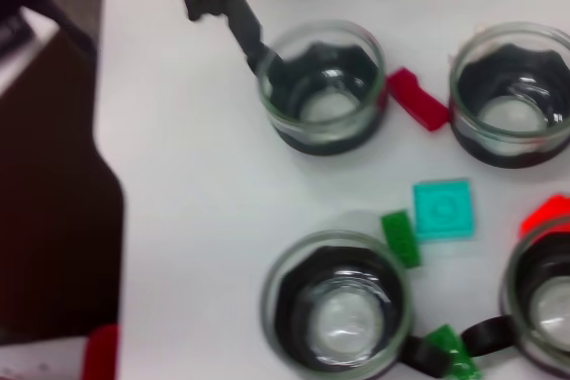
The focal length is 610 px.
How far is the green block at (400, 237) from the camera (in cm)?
36.6
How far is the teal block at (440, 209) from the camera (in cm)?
34.9
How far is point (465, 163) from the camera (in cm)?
37.8
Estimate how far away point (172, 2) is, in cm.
47.9
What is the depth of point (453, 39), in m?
0.420
